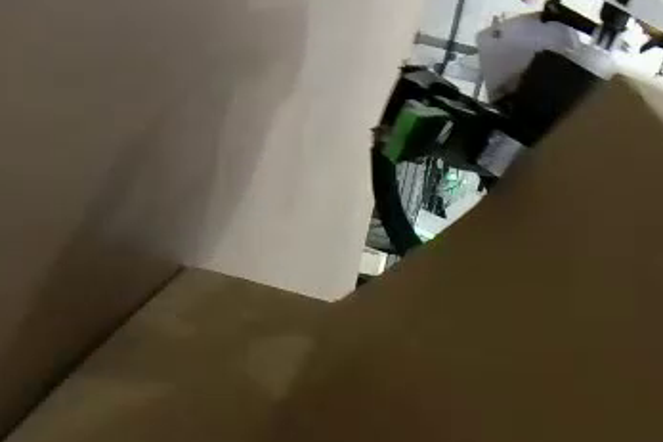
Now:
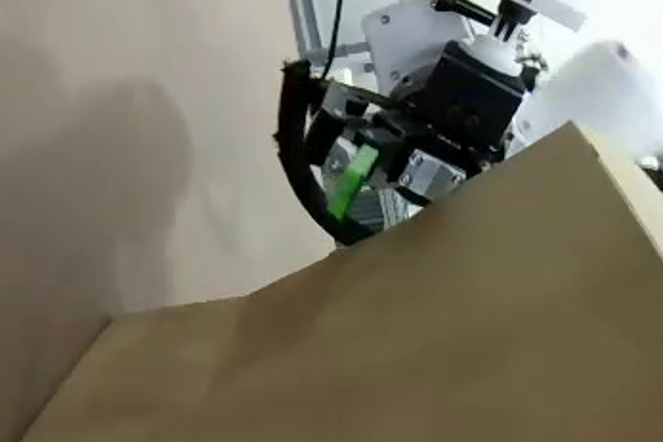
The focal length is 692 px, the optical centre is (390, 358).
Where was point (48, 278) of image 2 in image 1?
[152, 210]
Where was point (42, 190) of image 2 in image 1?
[180, 121]
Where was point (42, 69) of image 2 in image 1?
[226, 0]
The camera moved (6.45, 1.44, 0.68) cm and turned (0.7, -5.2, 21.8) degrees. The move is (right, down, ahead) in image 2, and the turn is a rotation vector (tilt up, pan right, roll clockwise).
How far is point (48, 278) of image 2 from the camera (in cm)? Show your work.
In image 1: (152, 210)
Lens distortion: too large to triangulate
Estimated depth ~ 29.8 cm
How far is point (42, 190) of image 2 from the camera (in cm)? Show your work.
In image 1: (180, 121)
Lens distortion: too large to triangulate
Estimated depth ~ 29.4 cm
